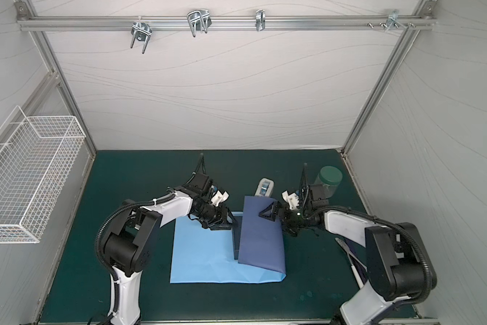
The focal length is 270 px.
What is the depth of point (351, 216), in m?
0.630
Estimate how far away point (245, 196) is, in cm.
99.0
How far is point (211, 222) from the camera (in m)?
0.854
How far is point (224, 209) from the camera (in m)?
0.858
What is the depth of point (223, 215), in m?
0.837
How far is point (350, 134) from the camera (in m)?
1.208
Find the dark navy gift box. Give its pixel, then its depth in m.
(236, 229), 0.913 m
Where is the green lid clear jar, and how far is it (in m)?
(330, 177), 1.009 m
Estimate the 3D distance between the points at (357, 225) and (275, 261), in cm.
32.2
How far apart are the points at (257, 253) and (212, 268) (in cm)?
16.3
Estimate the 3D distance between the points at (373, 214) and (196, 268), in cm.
75.7
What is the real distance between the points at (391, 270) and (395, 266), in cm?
1.7
